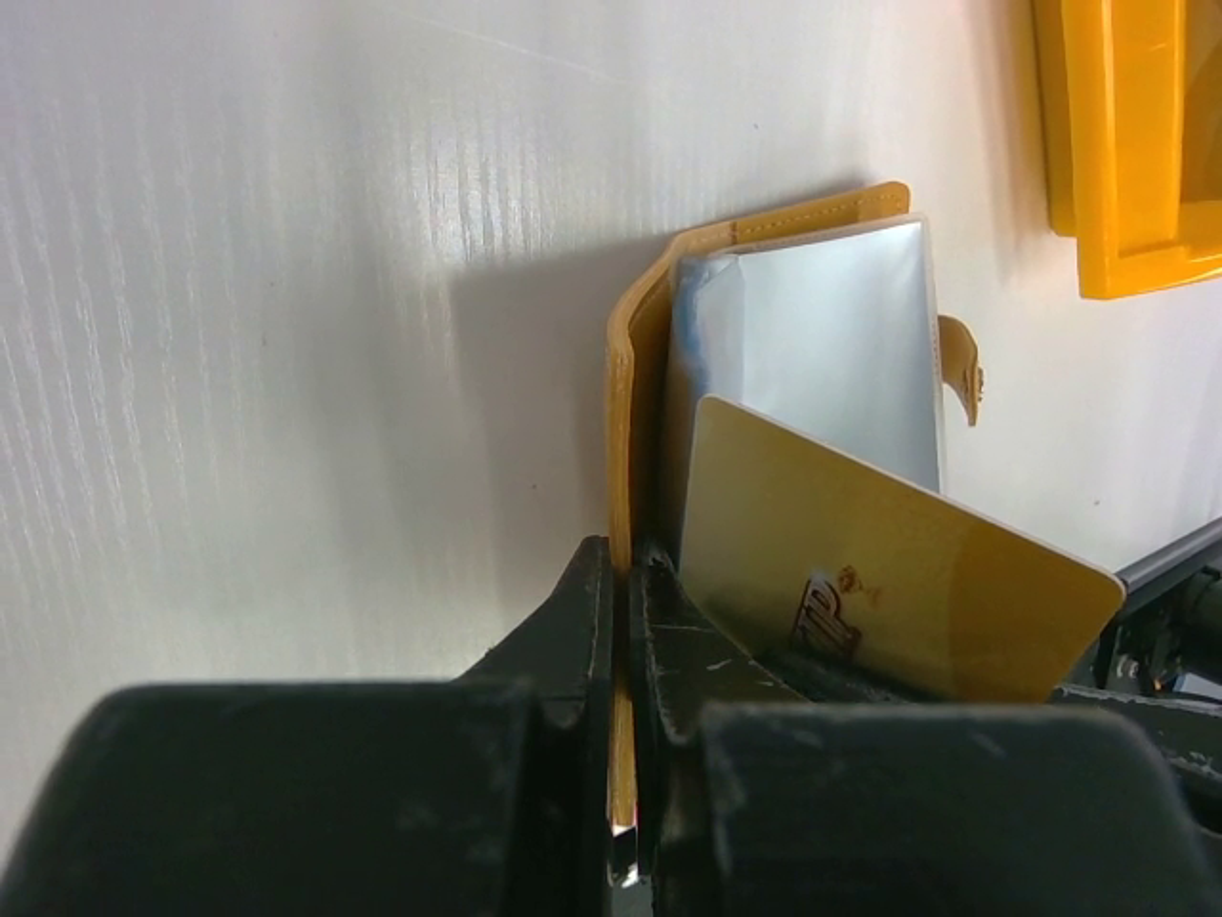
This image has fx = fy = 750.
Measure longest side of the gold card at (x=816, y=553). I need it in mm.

55 millimetres.

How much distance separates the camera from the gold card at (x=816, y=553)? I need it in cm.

10.8 centimetres.

